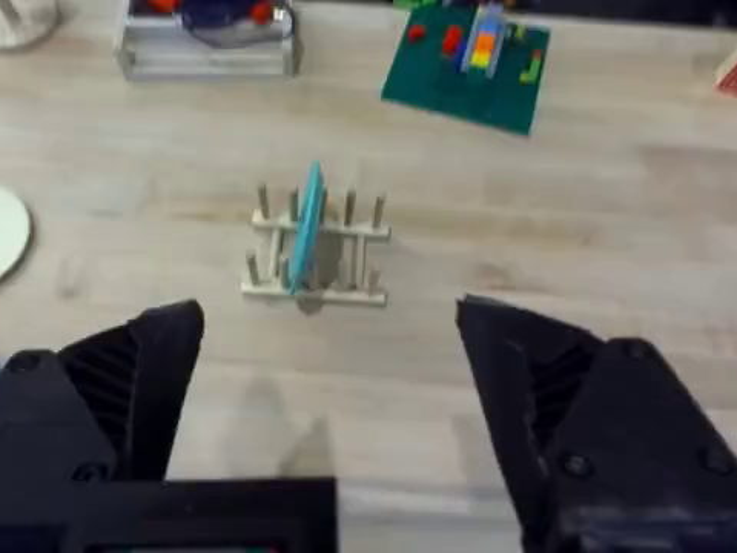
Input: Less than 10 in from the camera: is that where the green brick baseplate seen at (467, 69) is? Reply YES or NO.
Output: NO
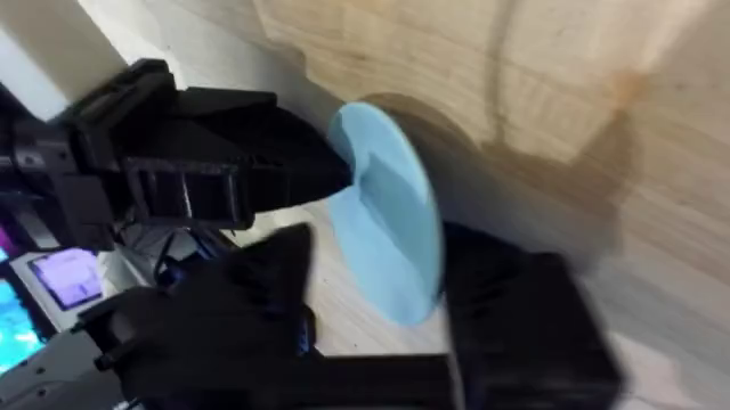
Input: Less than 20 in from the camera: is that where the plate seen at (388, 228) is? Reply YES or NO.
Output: YES
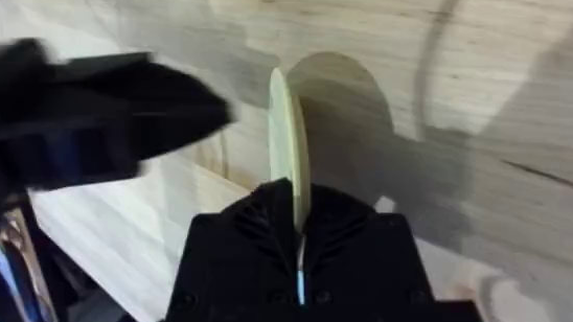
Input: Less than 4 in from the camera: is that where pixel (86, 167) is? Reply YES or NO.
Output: NO
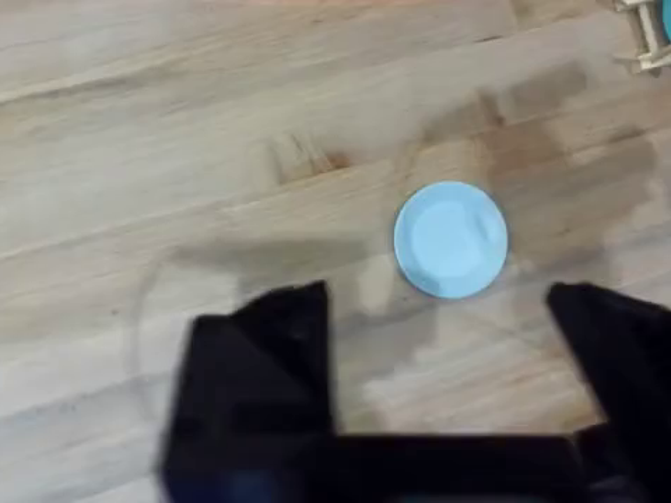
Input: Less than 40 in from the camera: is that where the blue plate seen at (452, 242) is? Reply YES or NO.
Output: YES
